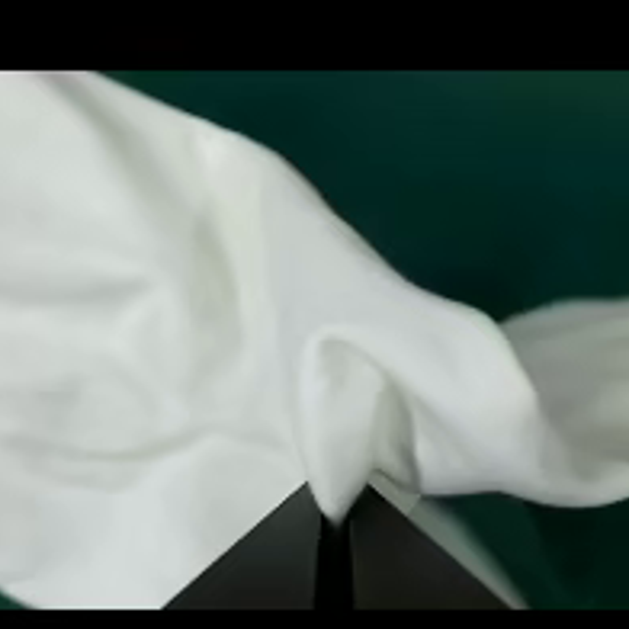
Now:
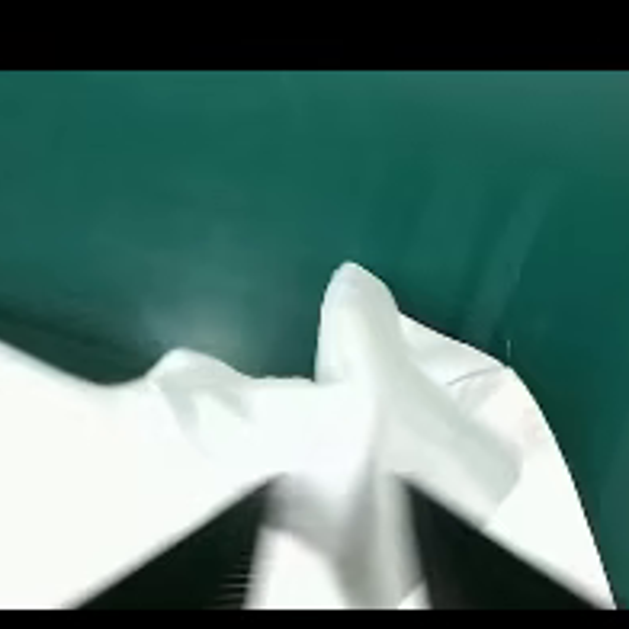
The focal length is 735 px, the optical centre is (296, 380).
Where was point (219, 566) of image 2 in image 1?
on the gripper
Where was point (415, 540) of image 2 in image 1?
on the gripper
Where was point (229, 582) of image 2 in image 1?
on the gripper
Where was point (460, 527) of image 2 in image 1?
on the gripper
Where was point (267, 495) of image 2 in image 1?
on the gripper
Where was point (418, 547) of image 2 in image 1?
on the gripper
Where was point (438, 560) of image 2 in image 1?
on the gripper
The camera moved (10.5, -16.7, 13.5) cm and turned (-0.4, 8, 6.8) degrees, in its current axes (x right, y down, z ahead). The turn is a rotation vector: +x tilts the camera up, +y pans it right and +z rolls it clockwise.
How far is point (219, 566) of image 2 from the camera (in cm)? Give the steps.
Same point in image 1: it moves with the camera, so can't triangulate
Depth ≈ 11.9 cm
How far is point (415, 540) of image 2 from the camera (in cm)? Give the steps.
Same point in image 1: it moves with the camera, so can't triangulate
Depth ≈ 13.1 cm
